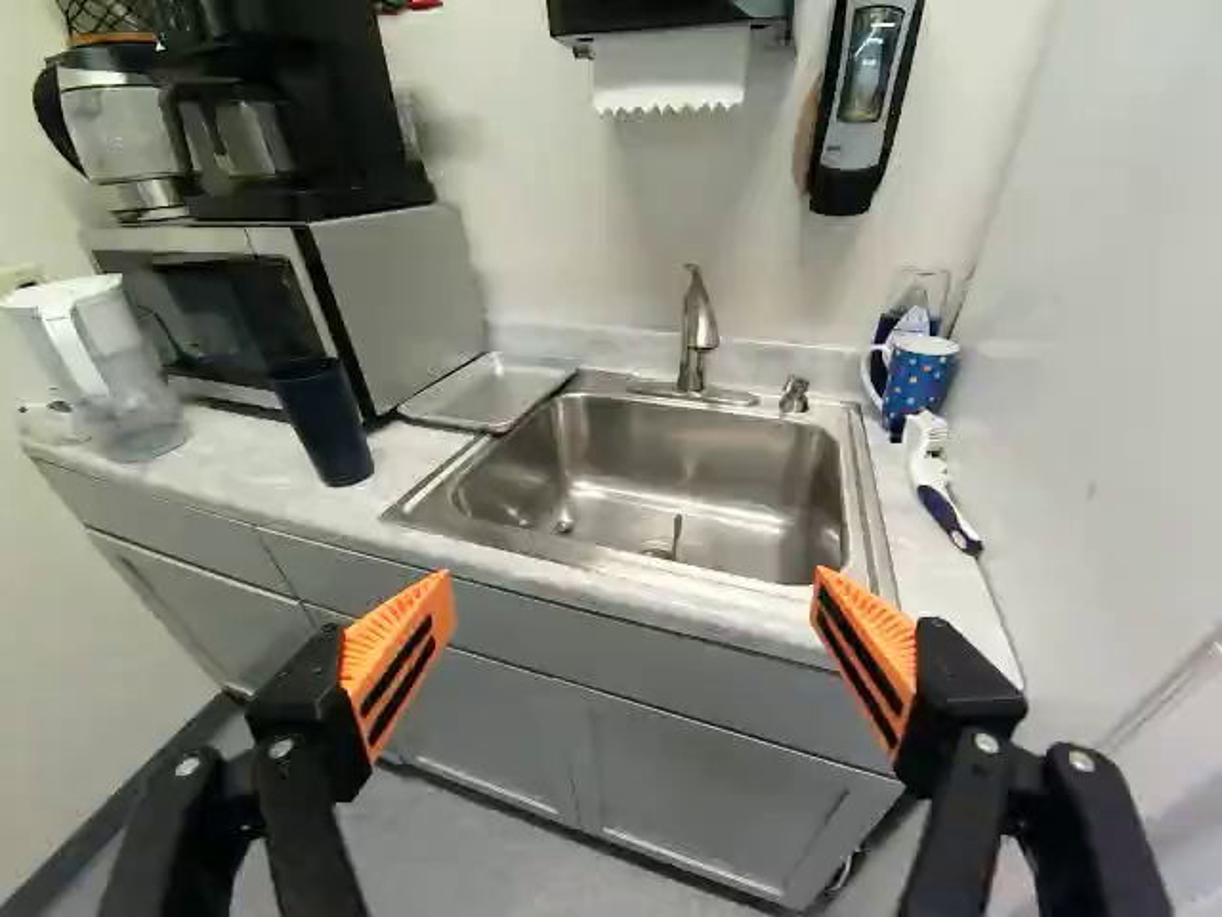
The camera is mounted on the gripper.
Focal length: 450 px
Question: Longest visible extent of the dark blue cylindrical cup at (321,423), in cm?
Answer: 18.1 centimeters

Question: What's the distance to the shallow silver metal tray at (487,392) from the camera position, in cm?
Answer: 91.7 centimeters

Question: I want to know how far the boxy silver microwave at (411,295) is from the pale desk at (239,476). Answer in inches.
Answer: 15.6 inches

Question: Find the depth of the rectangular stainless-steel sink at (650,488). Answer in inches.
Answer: 37.0 inches

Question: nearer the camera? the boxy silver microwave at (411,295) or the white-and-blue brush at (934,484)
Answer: the white-and-blue brush

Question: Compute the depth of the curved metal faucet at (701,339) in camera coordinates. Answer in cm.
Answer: 81.0 centimeters

